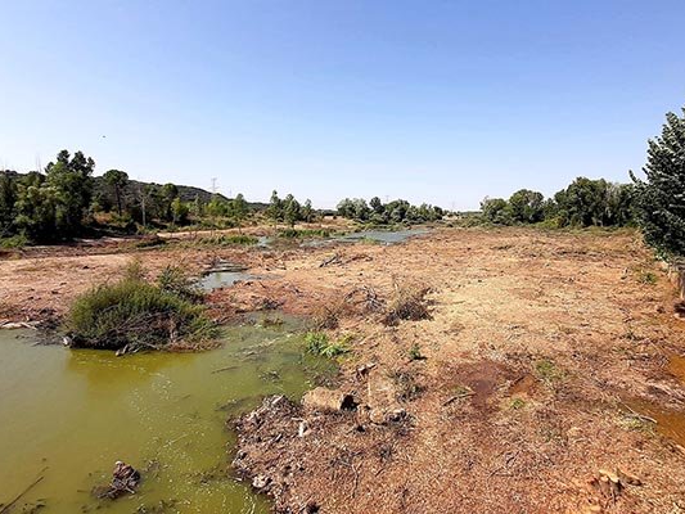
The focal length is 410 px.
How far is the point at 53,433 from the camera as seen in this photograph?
7.57 m

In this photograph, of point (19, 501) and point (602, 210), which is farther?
point (602, 210)

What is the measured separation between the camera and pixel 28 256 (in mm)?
28232

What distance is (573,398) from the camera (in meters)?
7.26

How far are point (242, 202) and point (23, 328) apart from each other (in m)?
50.0

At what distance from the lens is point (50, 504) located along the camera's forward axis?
228 inches

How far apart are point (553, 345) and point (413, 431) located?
17.2 ft

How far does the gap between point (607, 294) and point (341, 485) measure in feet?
45.1

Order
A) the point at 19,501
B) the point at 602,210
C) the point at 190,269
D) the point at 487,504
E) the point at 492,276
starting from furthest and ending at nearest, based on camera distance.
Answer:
the point at 602,210, the point at 190,269, the point at 492,276, the point at 19,501, the point at 487,504

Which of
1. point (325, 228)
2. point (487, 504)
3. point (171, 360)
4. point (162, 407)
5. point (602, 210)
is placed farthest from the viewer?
point (325, 228)

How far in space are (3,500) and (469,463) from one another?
6.58 meters

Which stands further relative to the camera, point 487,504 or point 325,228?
point 325,228

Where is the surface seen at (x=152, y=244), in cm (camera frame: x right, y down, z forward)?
(-1642, -107, 3585)

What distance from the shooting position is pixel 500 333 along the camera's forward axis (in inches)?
427

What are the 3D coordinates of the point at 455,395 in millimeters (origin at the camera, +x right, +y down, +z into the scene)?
(2152, 2614, 7678)

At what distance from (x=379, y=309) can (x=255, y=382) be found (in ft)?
18.7

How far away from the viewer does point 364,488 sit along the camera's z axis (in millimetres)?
5327

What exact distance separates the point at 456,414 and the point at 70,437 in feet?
22.5

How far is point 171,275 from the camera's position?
16107mm

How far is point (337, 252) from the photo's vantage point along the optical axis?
31194mm

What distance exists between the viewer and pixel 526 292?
15580 mm

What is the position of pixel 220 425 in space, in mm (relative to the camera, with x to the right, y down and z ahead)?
(-2221, 3088, 7535)

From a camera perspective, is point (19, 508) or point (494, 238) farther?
point (494, 238)
